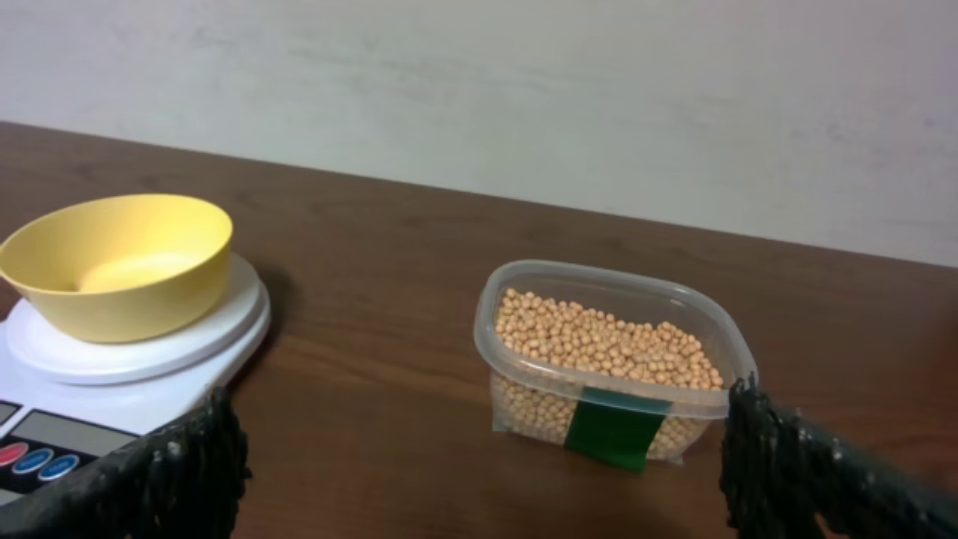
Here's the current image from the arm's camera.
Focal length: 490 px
> How far away does the pale yellow bowl at (119, 262) sit from the point where this was shot in metres?
About 0.317 m.
> Where's the pale yellow bowl at (119, 262) relative to the claw, left or right?
Left.
> Along the direction of approach, how far does the white scale at (59, 391) lie ahead of the tips in metres?
About 0.134 m.
> can u tell if the white scale at (59, 391) is left or right of gripper
Left.
